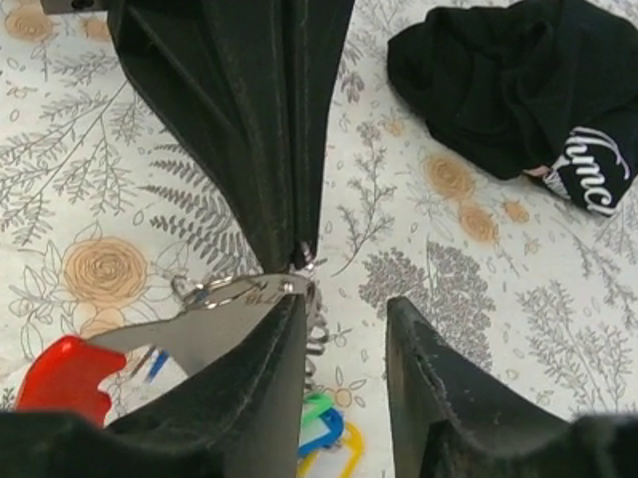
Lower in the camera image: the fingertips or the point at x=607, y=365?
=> The point at x=607, y=365.
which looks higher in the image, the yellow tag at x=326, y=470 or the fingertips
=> The fingertips.
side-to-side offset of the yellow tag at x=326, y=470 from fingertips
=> 0.9 centimeters to the left.
